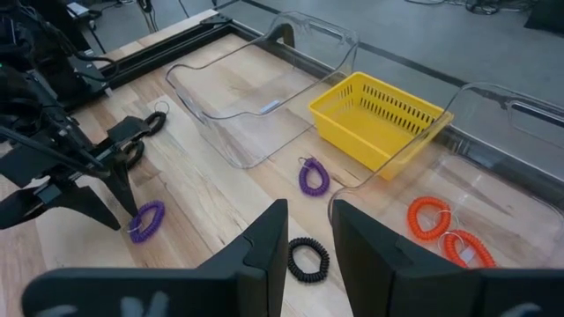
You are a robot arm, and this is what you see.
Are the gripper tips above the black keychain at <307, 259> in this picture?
Yes.
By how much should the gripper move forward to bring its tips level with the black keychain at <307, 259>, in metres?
About 0.159 metres along the axis.
